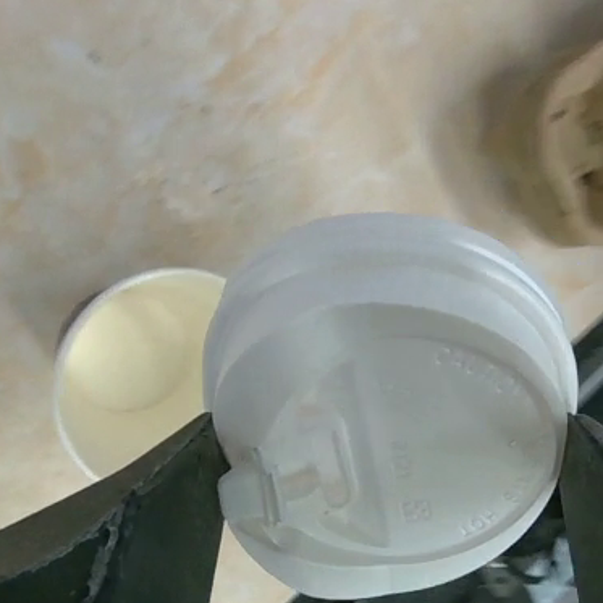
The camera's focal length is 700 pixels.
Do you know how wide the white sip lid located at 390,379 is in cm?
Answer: about 6.7 cm
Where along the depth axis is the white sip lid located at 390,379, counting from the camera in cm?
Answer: about 12.0 cm
